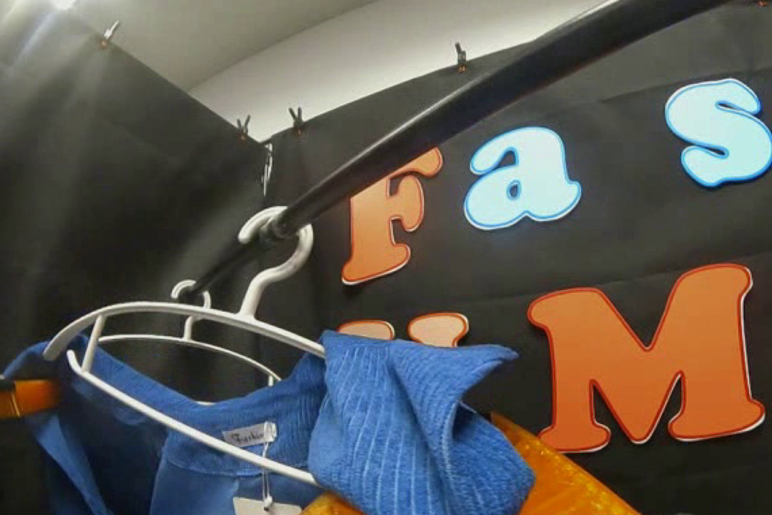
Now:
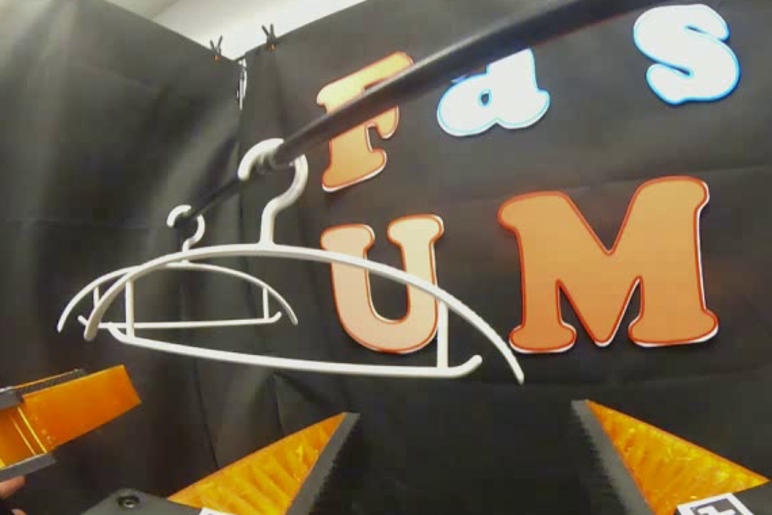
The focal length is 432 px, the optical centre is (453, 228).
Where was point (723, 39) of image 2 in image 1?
[756, 113]
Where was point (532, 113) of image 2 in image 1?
[563, 204]
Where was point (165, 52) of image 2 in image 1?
[191, 119]
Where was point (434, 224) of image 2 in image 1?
[458, 322]
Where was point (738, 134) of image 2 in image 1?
out of view
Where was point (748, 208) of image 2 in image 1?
out of view
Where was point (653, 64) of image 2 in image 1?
[687, 146]
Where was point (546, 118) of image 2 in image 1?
[578, 210]
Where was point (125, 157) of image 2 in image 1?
[135, 231]
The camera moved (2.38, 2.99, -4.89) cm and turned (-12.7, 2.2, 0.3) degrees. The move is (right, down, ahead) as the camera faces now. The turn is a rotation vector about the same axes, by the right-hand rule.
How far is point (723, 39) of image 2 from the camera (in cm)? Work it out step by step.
Same point in image 1: (756, 113)
Lens distortion: too large to triangulate
Estimated depth ≈ 67.5 cm
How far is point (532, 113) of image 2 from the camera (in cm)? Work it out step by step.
Same point in image 1: (563, 204)
Lens distortion: too large to triangulate
Estimated depth ≈ 83.2 cm
